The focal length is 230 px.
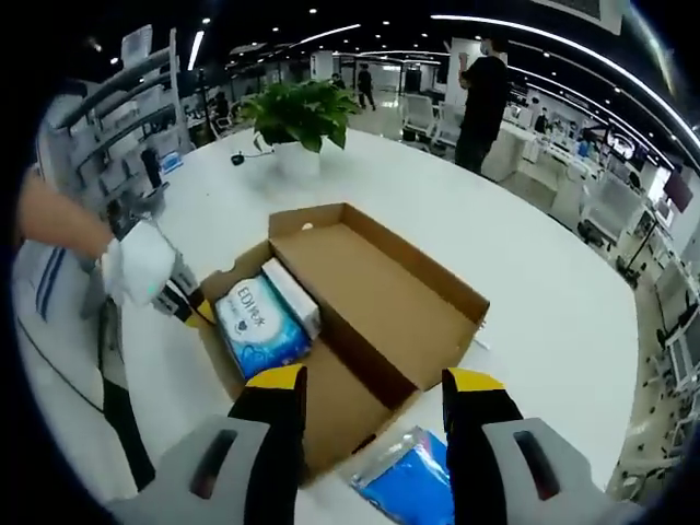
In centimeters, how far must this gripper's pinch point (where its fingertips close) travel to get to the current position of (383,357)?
10.1

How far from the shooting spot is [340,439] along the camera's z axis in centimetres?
22.2

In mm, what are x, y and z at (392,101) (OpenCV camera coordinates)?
(608, -3973, 4452)

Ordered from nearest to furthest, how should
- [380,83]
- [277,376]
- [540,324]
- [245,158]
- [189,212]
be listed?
[277,376], [540,324], [189,212], [245,158], [380,83]

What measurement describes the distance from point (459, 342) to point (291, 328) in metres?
0.211

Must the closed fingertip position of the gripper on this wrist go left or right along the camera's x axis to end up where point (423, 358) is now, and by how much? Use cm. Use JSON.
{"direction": "right", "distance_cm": 5.0}

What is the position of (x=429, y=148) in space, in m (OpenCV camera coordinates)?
(0.849, -1.616, 2.752)

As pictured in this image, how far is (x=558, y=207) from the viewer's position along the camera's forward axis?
6.427ft

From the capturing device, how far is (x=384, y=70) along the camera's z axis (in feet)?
13.544

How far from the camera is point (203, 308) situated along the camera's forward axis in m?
0.260

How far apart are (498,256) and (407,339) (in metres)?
0.345

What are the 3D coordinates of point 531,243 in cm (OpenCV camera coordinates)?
(44.2, -6.5, 50.5)

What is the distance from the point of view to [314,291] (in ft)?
0.911

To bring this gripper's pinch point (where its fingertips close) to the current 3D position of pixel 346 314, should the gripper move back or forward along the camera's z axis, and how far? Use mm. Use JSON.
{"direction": "forward", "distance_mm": 125}

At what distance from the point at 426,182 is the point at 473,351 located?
1.805 ft

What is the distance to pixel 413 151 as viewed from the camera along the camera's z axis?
905 mm

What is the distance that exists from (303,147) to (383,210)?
31.4 centimetres

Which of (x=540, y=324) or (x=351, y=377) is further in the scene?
(x=540, y=324)

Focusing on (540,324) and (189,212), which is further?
(189,212)

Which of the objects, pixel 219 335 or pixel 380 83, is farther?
pixel 380 83

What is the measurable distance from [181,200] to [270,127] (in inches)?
18.47

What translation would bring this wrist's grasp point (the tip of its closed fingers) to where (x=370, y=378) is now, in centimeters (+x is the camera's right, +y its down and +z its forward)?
(-0.7, 8.8, 14.6)

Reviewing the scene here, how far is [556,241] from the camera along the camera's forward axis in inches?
20.63

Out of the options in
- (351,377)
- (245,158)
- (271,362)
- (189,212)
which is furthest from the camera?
(245,158)

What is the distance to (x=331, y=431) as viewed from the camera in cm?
22.9

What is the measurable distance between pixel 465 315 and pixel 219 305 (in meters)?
0.356

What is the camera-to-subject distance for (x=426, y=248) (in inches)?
18.33
